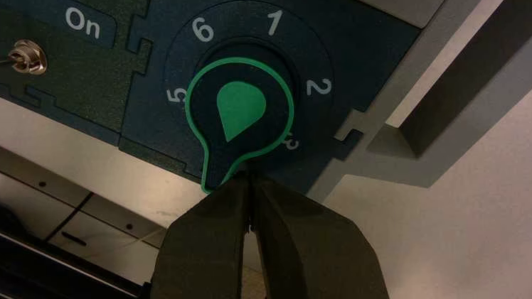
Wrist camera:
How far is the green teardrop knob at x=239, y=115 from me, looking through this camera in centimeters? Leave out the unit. 11.5
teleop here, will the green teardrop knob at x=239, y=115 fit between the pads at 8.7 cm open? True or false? True
